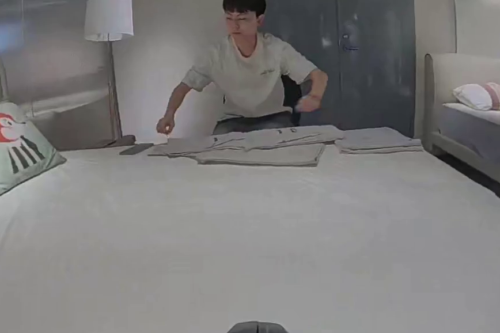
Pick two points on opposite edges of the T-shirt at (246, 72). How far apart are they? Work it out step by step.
True span ≈ 49.6 cm
Endpoints: (214, 44), (284, 105)
Span in pixels = sqrt((284 - 214)^2 + (105 - 44)^2) = 93 px
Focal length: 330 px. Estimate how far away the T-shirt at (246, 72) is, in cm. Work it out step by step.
Distance from the camera = focal length * true span / span in pixels = 330 * 49.6 / 93 = 176.0 cm
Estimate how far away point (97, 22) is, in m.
1.911
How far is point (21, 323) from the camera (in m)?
0.346
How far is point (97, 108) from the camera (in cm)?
247.6
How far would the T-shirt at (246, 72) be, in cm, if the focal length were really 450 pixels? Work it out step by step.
Distance from the camera = focal length * true span / span in pixels = 450 * 49.6 / 93 = 240.0 cm
